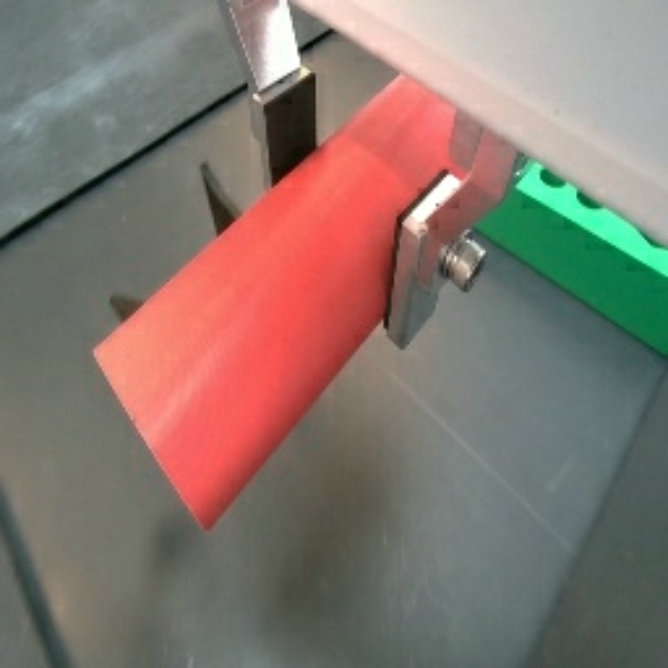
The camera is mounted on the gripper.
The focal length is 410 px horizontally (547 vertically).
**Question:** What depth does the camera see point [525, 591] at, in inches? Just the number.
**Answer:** 9.5

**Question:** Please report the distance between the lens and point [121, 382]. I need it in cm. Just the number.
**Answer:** 10.9

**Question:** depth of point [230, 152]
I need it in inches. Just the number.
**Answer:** 18.1

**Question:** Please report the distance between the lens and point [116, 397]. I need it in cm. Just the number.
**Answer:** 31.7

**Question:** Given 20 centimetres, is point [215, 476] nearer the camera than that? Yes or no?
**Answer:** Yes

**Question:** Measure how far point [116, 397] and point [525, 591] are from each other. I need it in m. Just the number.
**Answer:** 0.304

